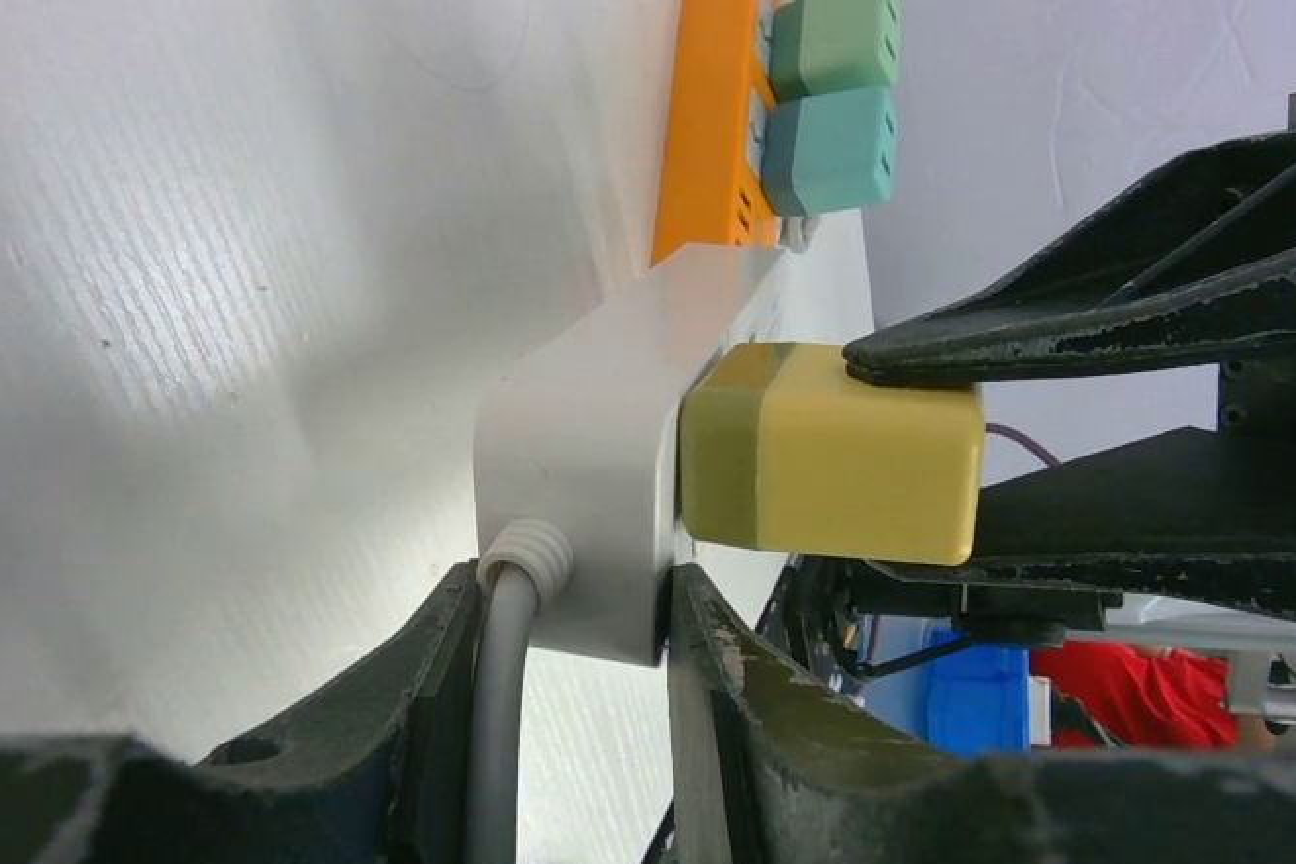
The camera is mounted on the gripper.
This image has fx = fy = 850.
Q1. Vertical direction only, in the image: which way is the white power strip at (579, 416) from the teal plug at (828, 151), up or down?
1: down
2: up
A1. 1: down

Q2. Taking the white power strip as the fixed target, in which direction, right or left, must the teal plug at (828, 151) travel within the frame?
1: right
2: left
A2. 2: left

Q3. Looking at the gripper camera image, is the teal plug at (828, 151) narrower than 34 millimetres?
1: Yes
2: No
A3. 2: No

